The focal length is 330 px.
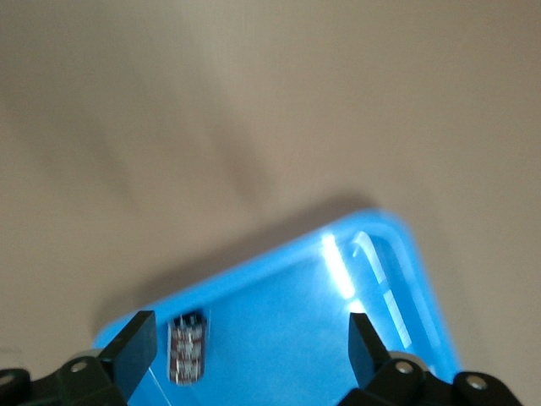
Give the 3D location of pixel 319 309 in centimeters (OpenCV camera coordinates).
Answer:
(3.9, 8.6, 27.3)

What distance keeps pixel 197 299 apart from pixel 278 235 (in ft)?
0.262

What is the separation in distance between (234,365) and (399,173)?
8.32 inches

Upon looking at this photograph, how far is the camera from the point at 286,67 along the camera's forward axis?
0.250m

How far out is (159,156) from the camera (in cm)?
25.3

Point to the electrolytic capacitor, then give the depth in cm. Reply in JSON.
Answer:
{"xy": [187, 347], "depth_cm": 24.5}

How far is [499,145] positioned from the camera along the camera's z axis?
0.884 feet

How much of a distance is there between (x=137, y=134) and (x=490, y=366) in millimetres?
369

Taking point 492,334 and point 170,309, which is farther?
point 492,334

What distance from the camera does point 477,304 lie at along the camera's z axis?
0.948 feet

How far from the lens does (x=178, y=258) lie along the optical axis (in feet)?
0.871

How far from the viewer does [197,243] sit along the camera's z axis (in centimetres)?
26.5

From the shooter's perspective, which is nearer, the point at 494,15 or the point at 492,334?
the point at 494,15

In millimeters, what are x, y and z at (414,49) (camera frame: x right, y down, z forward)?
(110, -123, 254)

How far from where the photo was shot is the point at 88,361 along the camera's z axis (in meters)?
0.107

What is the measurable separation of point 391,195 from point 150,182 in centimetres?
19.4

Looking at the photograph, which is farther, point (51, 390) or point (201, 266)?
point (201, 266)

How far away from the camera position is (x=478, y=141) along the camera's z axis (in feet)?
0.879
